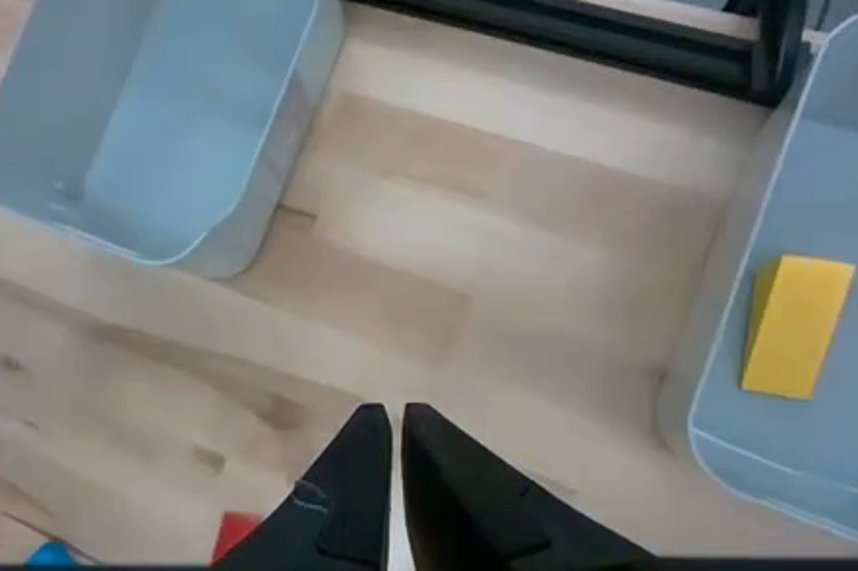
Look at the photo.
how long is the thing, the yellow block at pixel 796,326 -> around 6.6 cm
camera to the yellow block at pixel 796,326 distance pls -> around 28.1 cm
